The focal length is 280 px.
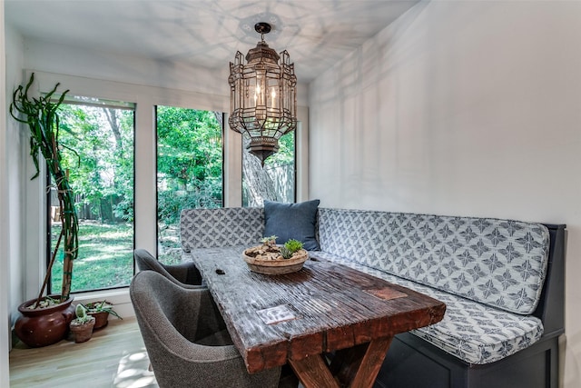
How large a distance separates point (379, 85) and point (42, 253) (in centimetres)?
340

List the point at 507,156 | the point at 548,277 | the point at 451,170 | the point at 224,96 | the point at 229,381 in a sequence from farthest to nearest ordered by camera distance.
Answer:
the point at 224,96 → the point at 451,170 → the point at 507,156 → the point at 548,277 → the point at 229,381

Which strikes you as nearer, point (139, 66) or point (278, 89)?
point (278, 89)

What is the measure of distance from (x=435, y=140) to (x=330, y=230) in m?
1.24

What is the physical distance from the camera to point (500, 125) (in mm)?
1617

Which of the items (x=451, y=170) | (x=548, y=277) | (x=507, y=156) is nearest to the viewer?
(x=548, y=277)

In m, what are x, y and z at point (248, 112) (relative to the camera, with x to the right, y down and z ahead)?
(-0.26, -0.51, 1.72)

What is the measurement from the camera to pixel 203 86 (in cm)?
314

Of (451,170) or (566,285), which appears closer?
(566,285)

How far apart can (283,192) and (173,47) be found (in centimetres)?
198

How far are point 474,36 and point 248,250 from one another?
6.39 feet

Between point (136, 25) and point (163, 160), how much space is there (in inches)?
49.6

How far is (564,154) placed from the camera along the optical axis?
1371mm

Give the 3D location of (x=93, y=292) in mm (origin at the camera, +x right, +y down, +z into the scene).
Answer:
(-1959, 973, 2758)

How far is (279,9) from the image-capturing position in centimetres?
212

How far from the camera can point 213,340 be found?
1460mm

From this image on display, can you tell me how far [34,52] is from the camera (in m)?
2.51

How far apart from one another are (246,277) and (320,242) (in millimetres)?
1492

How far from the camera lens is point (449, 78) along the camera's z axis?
189 centimetres

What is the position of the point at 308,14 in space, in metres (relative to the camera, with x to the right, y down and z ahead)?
(0.14, -1.41, 2.19)

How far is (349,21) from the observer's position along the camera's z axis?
7.57 feet

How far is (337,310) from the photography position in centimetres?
106

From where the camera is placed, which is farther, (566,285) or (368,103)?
(368,103)
